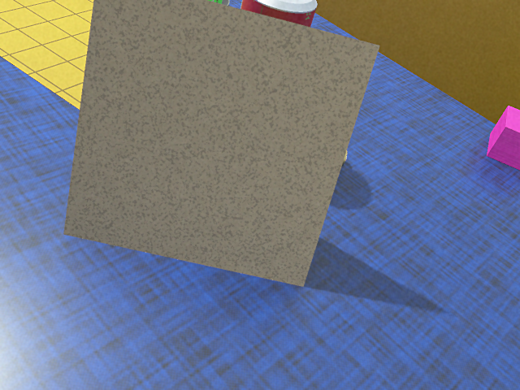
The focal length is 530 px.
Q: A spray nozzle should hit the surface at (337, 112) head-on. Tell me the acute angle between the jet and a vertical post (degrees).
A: 70
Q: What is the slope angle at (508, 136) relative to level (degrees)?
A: 90
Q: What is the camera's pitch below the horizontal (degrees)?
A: 40
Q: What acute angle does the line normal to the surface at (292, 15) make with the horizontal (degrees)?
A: 2
